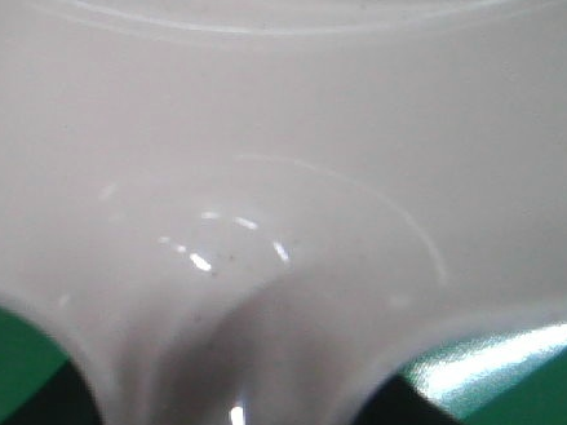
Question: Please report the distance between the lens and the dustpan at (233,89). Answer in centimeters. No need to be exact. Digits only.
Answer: 12

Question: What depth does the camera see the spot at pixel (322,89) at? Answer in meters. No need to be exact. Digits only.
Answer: 0.13

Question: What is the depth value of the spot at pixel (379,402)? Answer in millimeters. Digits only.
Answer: 87

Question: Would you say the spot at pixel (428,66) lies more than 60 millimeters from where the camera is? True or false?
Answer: True.

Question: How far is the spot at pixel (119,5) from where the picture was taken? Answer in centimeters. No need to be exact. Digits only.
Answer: 12

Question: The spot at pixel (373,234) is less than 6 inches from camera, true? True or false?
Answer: True.

